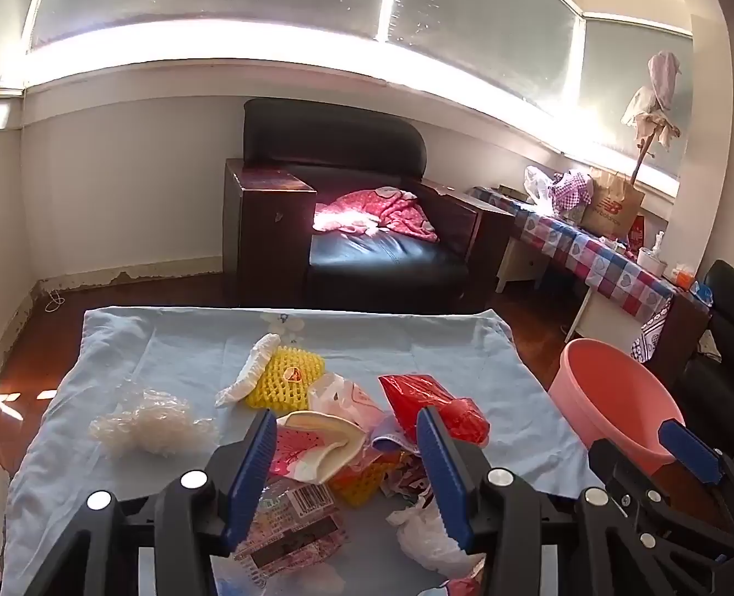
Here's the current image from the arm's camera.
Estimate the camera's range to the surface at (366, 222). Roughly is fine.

1164 mm

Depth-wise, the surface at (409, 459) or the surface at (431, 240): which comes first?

The surface at (409, 459)

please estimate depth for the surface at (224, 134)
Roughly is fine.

1175 mm

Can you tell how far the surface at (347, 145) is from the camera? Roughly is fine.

1273 mm

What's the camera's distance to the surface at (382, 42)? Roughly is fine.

1224 mm

